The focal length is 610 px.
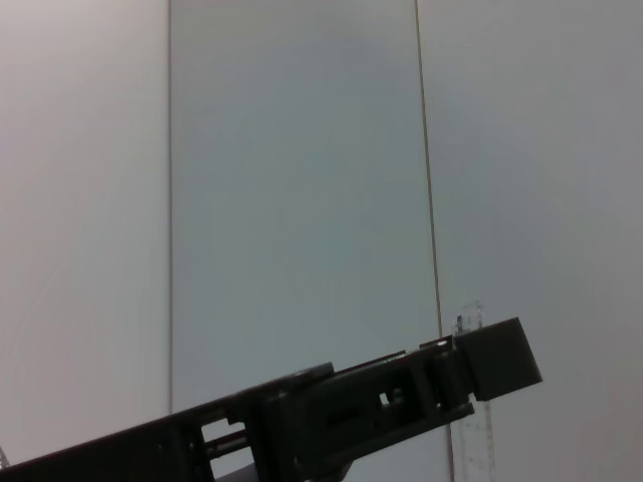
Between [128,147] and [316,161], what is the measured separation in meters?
0.292

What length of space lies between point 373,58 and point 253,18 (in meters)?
0.210

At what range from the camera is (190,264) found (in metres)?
0.767

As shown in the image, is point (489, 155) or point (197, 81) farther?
point (197, 81)

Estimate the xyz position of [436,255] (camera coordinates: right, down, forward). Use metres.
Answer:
(0.092, 0.011, 0.519)

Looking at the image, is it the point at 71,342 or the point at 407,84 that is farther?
the point at 71,342

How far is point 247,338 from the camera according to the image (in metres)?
0.672

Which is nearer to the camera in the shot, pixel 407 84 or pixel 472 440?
pixel 472 440

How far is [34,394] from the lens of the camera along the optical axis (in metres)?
0.661

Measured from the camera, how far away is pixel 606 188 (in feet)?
1.418

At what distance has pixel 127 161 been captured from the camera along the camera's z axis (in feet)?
2.557

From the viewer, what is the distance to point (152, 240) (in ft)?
2.570

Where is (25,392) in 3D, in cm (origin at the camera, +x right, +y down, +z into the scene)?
(-32.3, 15.9, 65.5)

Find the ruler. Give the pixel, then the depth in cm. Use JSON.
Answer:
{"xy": [475, 432], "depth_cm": 47.5}

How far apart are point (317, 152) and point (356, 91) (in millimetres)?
73

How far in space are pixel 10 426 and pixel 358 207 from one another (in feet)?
1.407

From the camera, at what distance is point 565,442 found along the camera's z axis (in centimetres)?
42.9

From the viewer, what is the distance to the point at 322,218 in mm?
615
